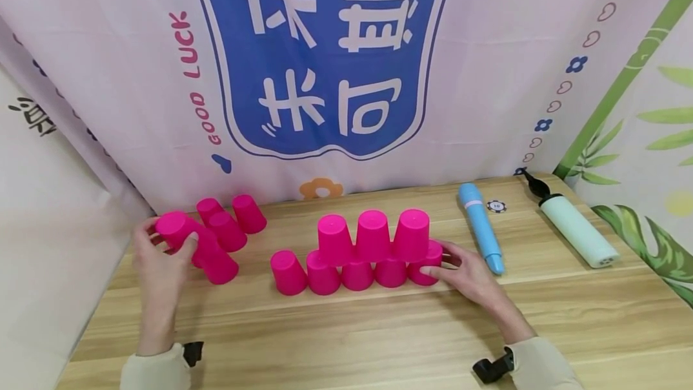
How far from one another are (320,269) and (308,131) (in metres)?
0.301

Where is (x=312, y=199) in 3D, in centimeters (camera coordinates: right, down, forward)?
(-8.3, 1.2, 75.4)

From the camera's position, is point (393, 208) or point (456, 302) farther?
point (393, 208)

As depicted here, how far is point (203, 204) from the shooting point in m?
0.631

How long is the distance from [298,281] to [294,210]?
22.9cm

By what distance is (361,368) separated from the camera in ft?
1.479

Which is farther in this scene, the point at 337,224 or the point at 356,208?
the point at 356,208

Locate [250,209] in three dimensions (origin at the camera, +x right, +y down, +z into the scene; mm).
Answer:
(-204, 35, 650)

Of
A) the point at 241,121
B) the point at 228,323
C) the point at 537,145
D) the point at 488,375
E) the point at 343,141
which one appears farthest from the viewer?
the point at 537,145

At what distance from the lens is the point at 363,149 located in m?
0.666

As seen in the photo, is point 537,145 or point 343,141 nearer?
point 343,141

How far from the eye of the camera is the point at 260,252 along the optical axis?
0.631 meters

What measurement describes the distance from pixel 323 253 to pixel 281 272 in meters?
0.082

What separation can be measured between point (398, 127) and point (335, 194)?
22.9 centimetres

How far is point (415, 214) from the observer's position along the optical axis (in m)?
0.467

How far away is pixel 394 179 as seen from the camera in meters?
0.756

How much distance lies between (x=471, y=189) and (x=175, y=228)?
0.585 meters

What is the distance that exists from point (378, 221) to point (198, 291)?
38.0 centimetres

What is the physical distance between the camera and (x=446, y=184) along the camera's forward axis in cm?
77.3

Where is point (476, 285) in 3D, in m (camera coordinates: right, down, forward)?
(0.194, 0.149, 0.465)

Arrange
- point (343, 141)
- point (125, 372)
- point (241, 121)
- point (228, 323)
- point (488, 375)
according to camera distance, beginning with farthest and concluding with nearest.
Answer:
point (343, 141) > point (241, 121) > point (228, 323) > point (488, 375) > point (125, 372)

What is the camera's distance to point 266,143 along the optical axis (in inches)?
24.63

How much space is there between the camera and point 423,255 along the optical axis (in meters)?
0.506
